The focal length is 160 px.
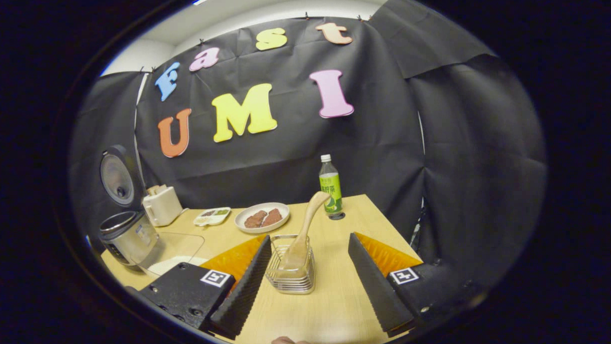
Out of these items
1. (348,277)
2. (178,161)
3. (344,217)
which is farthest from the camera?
(178,161)

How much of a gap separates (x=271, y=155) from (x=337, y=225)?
0.487 meters

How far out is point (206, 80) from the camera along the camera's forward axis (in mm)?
696

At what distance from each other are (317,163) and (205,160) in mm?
606

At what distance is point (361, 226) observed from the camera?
1.361 ft

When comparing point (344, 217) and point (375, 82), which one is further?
point (375, 82)

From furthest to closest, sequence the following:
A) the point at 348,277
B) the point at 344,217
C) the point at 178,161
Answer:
the point at 178,161, the point at 344,217, the point at 348,277

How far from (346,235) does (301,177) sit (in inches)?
17.26

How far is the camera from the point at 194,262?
291mm

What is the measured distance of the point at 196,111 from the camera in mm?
724

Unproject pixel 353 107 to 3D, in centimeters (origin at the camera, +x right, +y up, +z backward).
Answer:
(23.2, 35.3, -70.0)

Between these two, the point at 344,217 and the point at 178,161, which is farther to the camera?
the point at 178,161

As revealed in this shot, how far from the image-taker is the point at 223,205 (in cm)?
79.6

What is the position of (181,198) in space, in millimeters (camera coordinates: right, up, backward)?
(-780, -182, -772)

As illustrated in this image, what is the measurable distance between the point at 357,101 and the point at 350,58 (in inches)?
12.02

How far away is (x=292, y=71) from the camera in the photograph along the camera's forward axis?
705mm

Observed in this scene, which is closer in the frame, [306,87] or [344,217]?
[344,217]

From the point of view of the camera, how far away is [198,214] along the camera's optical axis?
25.18 inches

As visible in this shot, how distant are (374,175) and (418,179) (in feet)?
0.887

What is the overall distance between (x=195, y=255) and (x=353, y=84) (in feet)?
3.323

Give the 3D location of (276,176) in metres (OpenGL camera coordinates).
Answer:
(-0.139, -0.022, -0.776)

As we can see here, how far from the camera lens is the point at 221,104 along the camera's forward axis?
73.4cm

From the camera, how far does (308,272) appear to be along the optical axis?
20.4 centimetres
